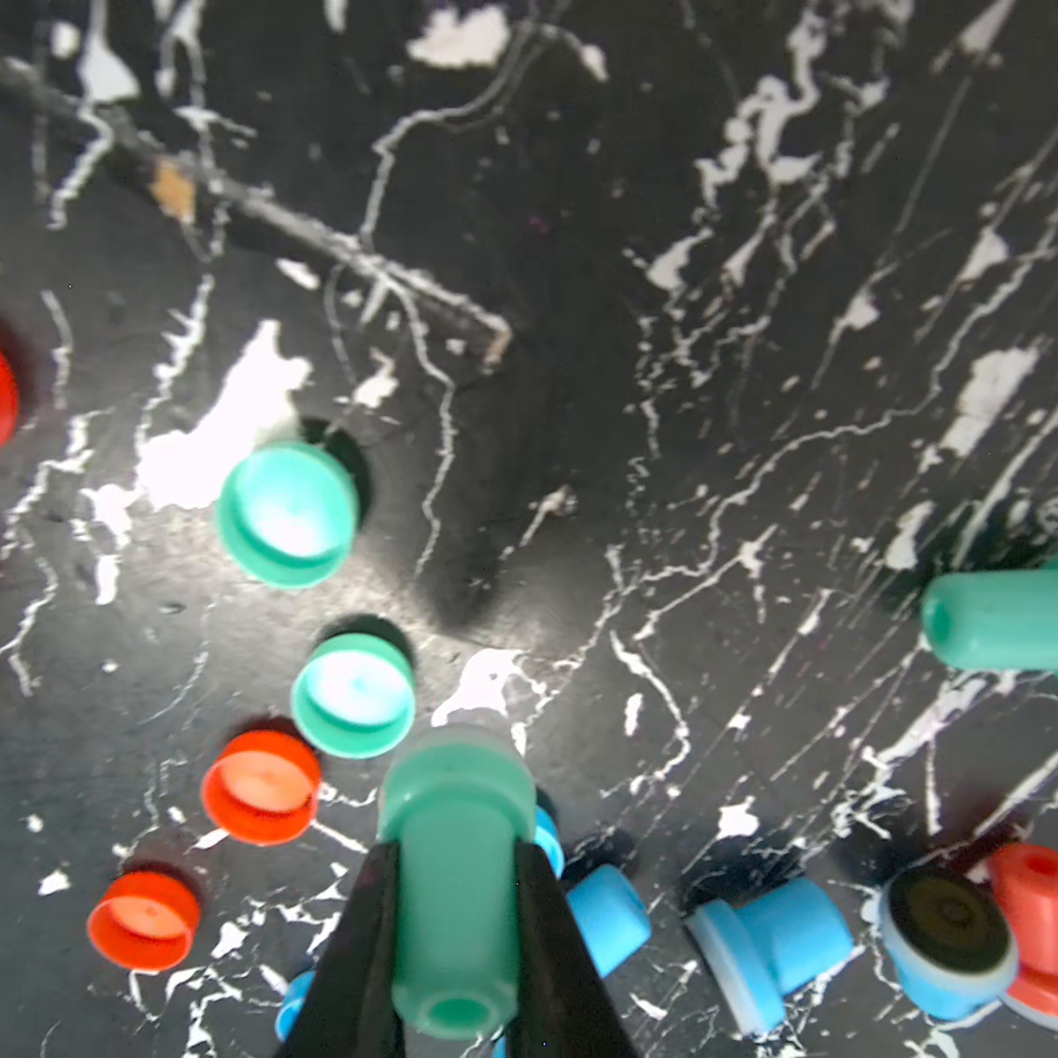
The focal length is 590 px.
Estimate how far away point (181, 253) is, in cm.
10.3
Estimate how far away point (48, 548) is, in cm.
12.3
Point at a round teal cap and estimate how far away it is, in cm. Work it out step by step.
Position in the image: (287, 512)
Edges: (263, 580), (313, 446)
Span in the image = √((313 - 263)² + (580 - 446)²) = 143 px
Physical span ≈ 2.8 cm
Distance from the camera = focal length · physical span / span in the image = 590 · 2.8 / 143 = 11.6 cm
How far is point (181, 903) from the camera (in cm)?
15.6
